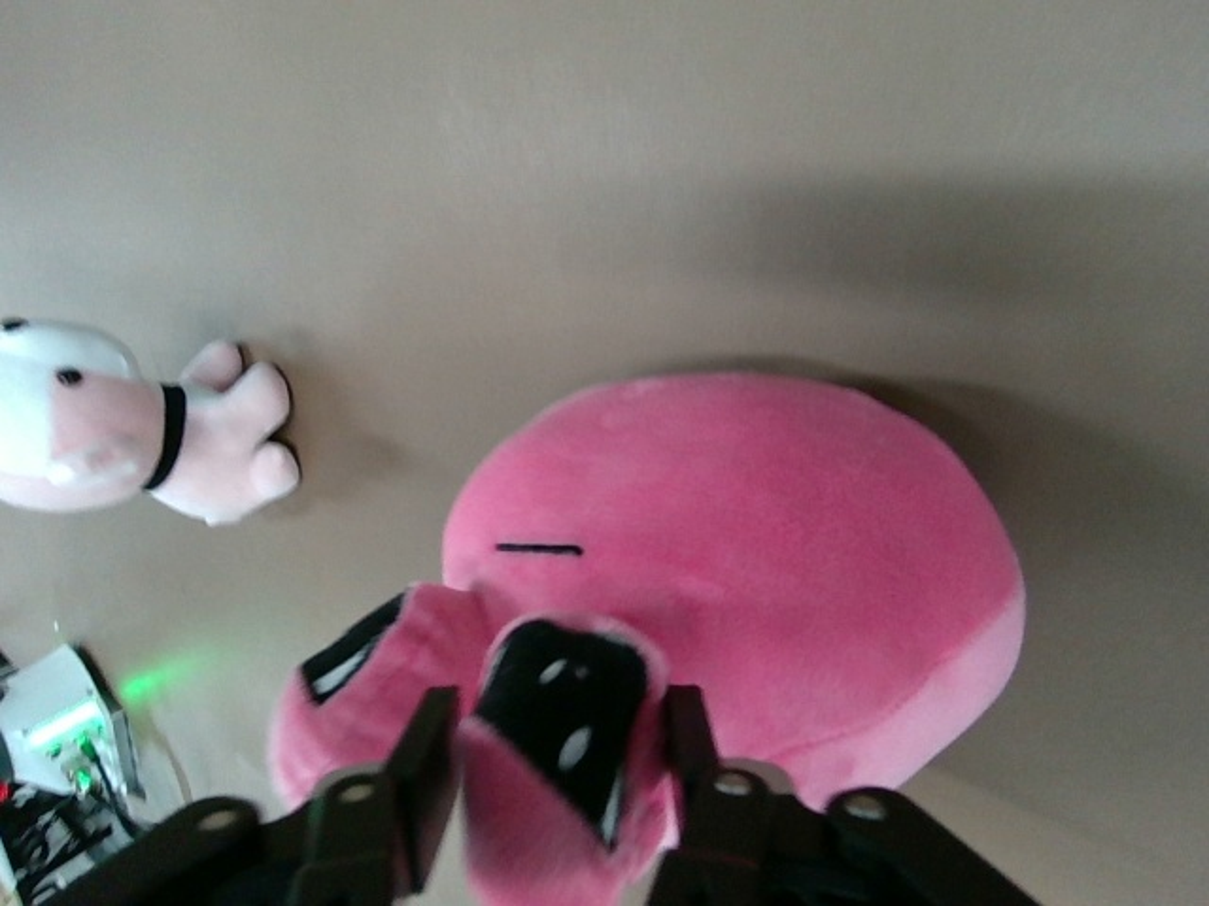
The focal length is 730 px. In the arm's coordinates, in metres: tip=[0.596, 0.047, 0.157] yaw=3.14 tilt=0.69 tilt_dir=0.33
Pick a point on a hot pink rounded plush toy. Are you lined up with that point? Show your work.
Hot pink rounded plush toy: at (758, 538)
Where the gripper would land if lowered straight down: (829, 501)
Error right in the image ≈ 0.020 m, ignoring height (the point only appears left of the landing spot because of the viewpoint)
Error up in the image ≈ 0.029 m, ignoring height (the point only appears below the landing spot because of the viewpoint)
Image right, in the arm's axes = (cos(yaw), sin(yaw)) = (cos(3.14), sin(3.14)) = (-1.000, 0.002)
Image up, in the arm's axes = (-sin(yaw), cos(yaw)) = (-0.002, -1.000)
Move = error right × image right + error up × image up = 0.020 × (-1.000, 0.002) + 0.029 × (-0.002, -1.000) = (-0.020, -0.029) m
New position = tip + move = (0.596, 0.047) + (-0.020, -0.029) = (0.576, 0.018) m
Length of the move = √((-0.020)² + (-0.029)²) = 0.035 m
Lined up (within 0.02 m)? 0.035 ≥ 0.02, so no
